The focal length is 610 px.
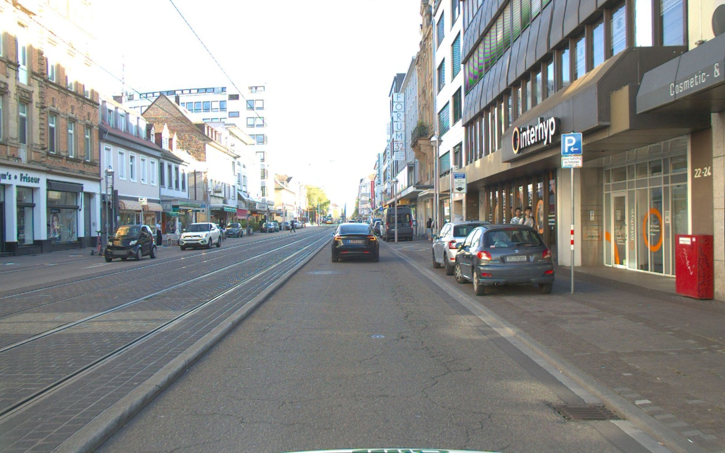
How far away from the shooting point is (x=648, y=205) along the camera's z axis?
19432 millimetres

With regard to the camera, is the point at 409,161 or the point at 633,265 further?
the point at 409,161

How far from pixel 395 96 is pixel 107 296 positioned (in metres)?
61.9

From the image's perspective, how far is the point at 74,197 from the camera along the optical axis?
122 ft

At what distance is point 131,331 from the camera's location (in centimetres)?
848

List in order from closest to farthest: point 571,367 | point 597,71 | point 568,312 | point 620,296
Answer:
point 571,367, point 568,312, point 620,296, point 597,71

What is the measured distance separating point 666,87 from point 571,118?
318 cm

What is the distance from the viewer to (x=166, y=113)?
70391 mm

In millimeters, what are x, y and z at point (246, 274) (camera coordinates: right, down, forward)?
(-3485, 1404, 17347)

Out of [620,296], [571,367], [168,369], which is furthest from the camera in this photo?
[620,296]

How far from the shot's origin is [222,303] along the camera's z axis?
1115 centimetres

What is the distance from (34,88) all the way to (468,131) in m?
23.3

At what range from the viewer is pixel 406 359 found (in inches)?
277

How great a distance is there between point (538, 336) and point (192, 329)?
4.73 m

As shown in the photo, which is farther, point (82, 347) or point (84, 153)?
point (84, 153)

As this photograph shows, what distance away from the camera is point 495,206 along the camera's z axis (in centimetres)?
2842

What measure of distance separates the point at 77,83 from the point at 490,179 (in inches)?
1046

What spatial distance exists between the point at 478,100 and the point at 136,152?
28760 millimetres

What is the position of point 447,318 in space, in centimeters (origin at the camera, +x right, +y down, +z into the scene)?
(129, 149, 994)

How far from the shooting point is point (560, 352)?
730 cm

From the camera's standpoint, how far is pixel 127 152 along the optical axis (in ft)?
149

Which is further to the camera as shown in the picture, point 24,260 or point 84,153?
point 84,153

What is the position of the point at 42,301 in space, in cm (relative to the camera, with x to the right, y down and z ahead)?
(-643, 147, 1200)
